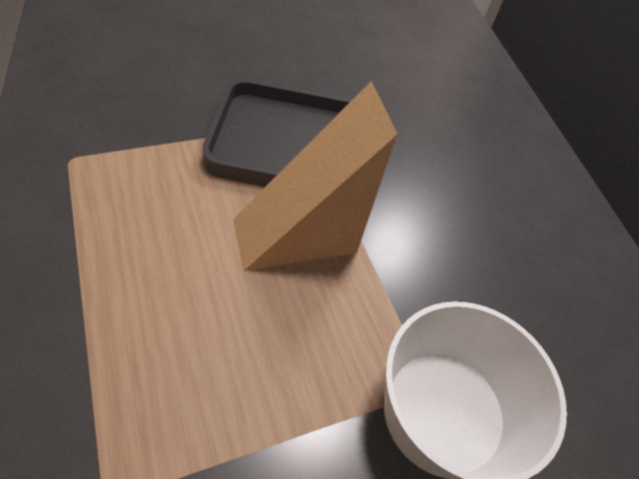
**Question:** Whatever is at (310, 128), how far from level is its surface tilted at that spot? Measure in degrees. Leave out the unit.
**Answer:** 0

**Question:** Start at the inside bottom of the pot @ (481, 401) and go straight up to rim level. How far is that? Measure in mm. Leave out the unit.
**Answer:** 56

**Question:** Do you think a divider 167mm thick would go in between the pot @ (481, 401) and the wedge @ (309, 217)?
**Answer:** nope

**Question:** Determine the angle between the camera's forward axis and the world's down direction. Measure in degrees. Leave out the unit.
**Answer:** 36

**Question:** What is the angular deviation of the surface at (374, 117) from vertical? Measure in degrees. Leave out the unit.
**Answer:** 36

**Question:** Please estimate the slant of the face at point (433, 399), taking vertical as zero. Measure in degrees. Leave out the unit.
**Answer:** 90

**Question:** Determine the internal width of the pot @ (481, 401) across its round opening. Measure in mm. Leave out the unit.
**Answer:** 106

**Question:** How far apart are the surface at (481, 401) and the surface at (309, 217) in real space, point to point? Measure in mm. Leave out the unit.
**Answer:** 184

